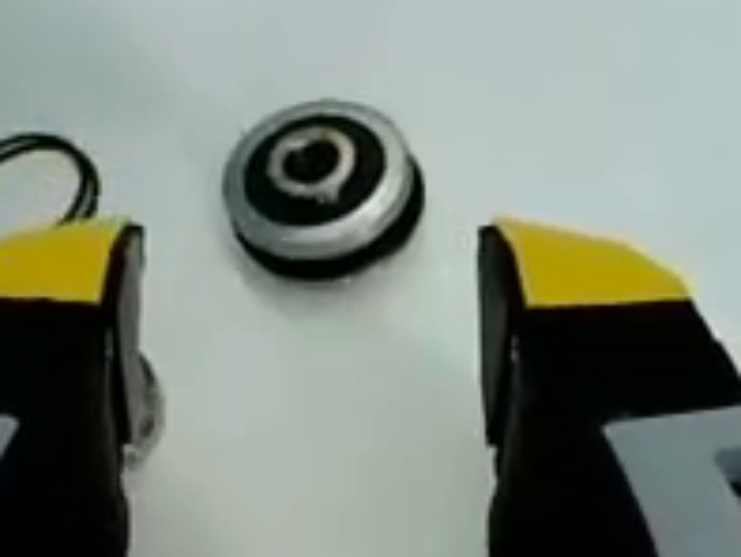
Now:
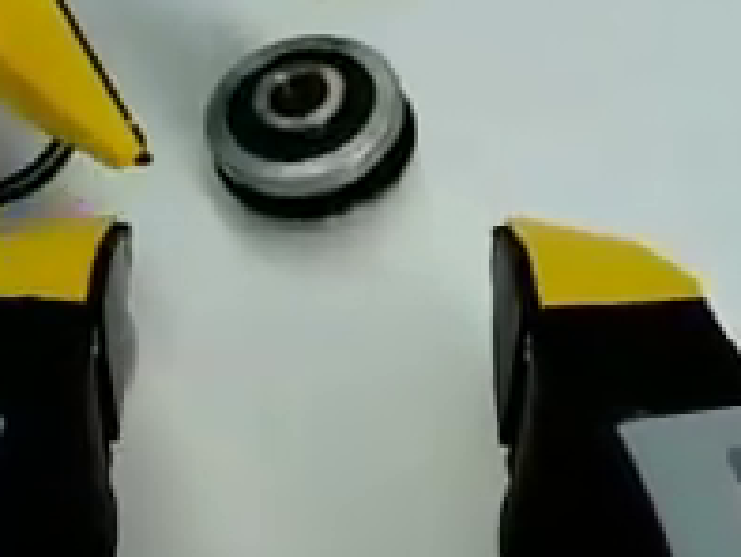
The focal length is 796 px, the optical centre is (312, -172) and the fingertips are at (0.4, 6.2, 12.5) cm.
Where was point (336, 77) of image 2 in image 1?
[346, 143]
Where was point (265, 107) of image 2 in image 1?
[279, 173]
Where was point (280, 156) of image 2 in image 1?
[295, 221]
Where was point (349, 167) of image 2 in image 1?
[361, 229]
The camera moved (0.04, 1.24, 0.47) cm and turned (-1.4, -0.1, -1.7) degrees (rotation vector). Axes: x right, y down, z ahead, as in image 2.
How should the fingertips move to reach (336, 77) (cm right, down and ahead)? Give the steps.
In image 1: (346, 143)
Lens distortion: too large to triangulate
Depth ~ 16.0 cm
Right of the camera ~ 0.5 cm
Down from the camera ~ 5.2 cm
Offset = (right, down, depth) - fingertips = (0.5, 5.2, 16.0) - (0.4, 6.2, 12.5) = (0.1, -1.0, 3.5) cm
Between the fingers? no
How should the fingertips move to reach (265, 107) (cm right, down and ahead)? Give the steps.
In image 1: (279, 173)
Lens distortion: too large to triangulate
Depth ~ 15.7 cm
Right of the camera ~ -1.0 cm
Down from the camera ~ 5.8 cm
Offset = (right, down, depth) - fingertips = (-1.0, 5.8, 15.7) - (0.4, 6.2, 12.5) = (-1.4, -0.4, 3.2) cm
Between the fingers? no
